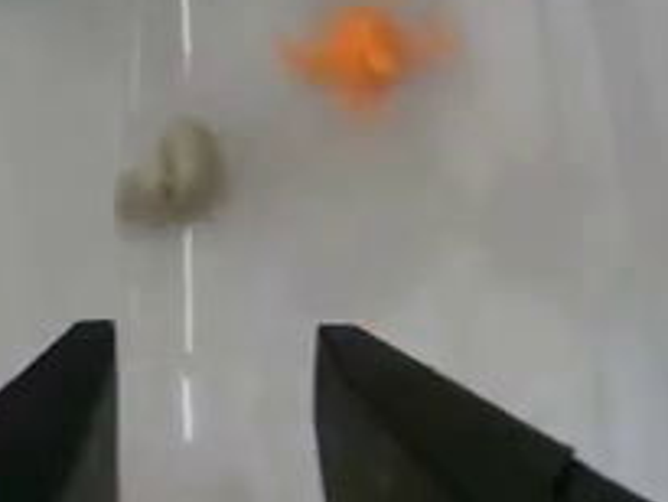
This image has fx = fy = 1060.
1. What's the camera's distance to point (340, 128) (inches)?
8 inches.
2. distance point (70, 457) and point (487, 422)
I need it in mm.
33 millimeters.
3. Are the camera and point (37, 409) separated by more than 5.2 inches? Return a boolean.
False
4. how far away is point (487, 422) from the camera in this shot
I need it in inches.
3 inches.
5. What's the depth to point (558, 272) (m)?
0.20 meters.
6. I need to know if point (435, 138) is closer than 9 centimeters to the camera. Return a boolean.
False
